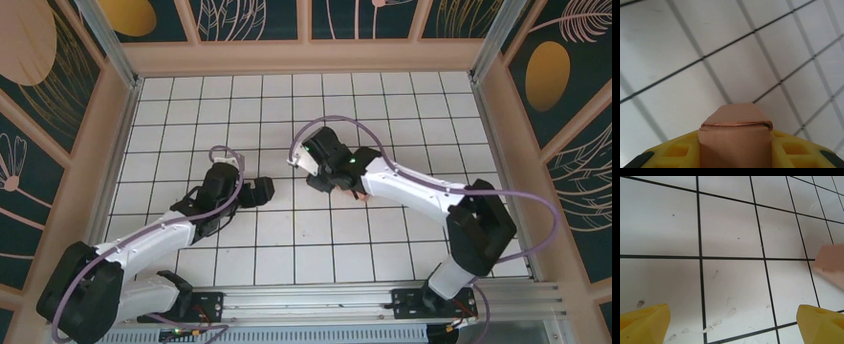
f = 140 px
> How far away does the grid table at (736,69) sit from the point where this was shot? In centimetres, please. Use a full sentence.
The grid table at (736,69) has a depth from the camera of 21.7 centimetres.
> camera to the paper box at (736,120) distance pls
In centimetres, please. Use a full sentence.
The distance between the lens and the paper box at (736,120) is 8.0 centimetres.
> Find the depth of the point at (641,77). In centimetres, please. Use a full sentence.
From the lens, the point at (641,77) is about 17.1 centimetres away.
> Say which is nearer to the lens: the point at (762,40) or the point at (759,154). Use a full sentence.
The point at (762,40) and the point at (759,154) differ in depth, and the closer of them is the point at (759,154).
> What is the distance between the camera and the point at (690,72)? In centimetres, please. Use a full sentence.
The picture puts the point at (690,72) at a depth of 19.2 centimetres.
